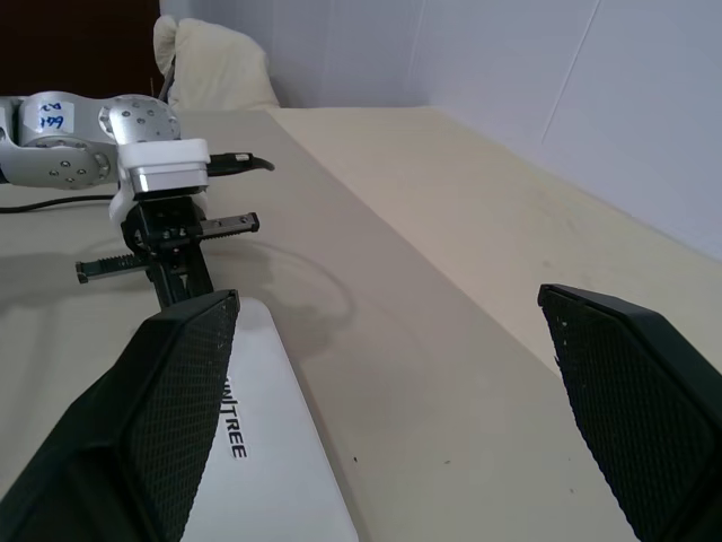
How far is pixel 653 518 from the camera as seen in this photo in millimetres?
65

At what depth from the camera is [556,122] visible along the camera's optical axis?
28.24 inches

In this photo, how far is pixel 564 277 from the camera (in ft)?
1.581

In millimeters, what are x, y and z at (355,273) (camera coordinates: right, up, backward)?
(1, -4, -425)

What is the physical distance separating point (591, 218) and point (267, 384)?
53.8cm

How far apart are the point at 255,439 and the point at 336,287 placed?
17.6 centimetres

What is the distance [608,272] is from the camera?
1.662 ft

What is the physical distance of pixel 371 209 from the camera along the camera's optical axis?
53.7 centimetres

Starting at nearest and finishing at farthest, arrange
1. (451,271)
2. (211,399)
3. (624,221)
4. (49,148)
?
(211,399), (49,148), (451,271), (624,221)

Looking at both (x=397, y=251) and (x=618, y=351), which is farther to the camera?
(x=397, y=251)

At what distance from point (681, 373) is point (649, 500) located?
21 mm

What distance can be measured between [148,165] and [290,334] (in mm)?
158

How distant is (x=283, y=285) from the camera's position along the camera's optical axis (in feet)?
1.289

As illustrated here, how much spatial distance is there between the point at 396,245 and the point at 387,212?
72mm

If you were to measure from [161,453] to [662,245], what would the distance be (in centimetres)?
68.5

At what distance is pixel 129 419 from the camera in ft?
0.189

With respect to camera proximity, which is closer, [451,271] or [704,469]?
[704,469]

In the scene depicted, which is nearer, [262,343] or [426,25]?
[262,343]

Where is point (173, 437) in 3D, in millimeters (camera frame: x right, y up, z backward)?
(-28, -26, -67)

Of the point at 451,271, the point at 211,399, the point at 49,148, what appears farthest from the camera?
the point at 451,271

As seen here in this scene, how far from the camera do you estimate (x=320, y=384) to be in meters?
0.311

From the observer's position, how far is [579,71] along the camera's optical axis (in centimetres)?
67.0

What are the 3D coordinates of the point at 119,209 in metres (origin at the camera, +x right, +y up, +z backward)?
(-0.156, 0.040, -0.293)
